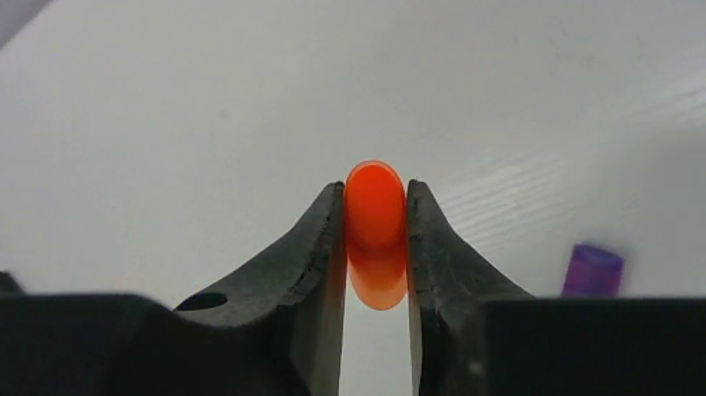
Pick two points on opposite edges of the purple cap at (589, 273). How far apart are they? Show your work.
Actual span ≈ 2.4 cm
Edge pixels: (569, 268), (619, 281)
Span in pixels = √((619 − 569)² + (281 − 268)²) = 52 px
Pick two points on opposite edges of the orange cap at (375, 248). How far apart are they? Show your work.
Actual span ≈ 3.9 cm
Edge pixels: (375, 161), (375, 308)
Span in pixels = 308 − 161 = 147 px
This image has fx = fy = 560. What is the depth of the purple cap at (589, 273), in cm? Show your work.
Distance = focal length × actual span / span in pixels = 560 × 2.4 / 52 = 25.8 cm
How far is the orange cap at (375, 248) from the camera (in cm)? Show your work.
Distance = focal length × actual span / span in pixels = 560 × 3.9 / 147 = 14.9 cm
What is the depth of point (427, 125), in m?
0.328
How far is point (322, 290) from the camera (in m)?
0.085
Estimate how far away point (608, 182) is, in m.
0.279
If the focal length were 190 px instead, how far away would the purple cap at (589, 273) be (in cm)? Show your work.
Distance = focal length × actual span / span in pixels = 190 × 2.4 / 52 = 8.8 cm
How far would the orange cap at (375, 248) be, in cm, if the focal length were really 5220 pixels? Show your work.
Distance = focal length × actual span / span in pixels = 5220 × 3.9 / 147 = 138.5 cm
